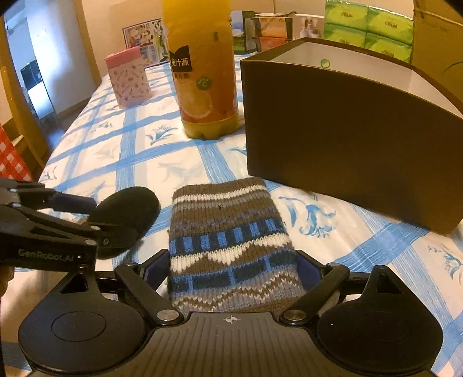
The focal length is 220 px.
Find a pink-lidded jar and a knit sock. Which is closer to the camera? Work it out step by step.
Pink-lidded jar: at (126, 65), depth ≈ 35.8 cm
Knit sock: at (232, 251), depth ≈ 13.9 cm
Comparison: 13.9 < 35.8
Closer to the camera: knit sock
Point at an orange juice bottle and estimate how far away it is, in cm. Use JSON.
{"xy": [200, 37], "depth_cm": 19.2}
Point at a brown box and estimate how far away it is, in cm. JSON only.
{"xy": [375, 139], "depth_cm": 13.0}
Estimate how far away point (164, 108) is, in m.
0.38
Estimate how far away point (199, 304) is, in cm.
11.3
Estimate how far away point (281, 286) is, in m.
0.12
